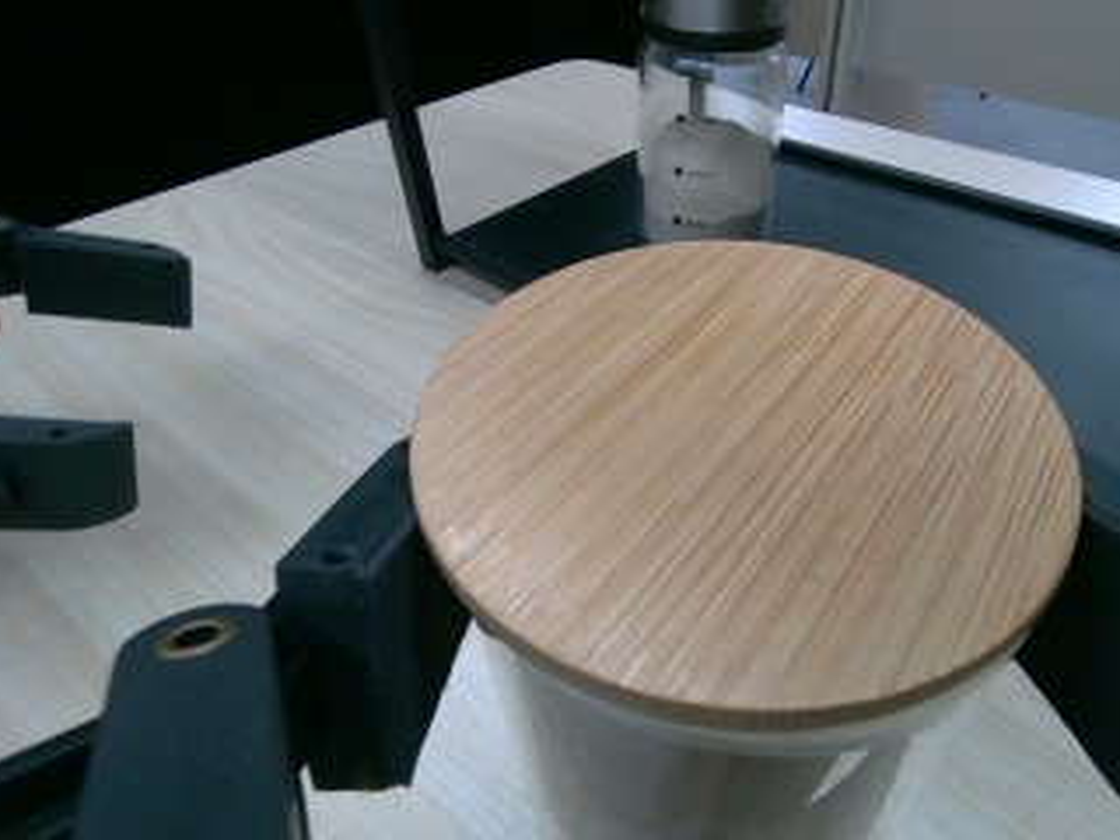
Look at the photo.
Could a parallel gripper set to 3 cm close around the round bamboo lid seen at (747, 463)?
No
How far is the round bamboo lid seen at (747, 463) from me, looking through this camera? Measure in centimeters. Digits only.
6.8
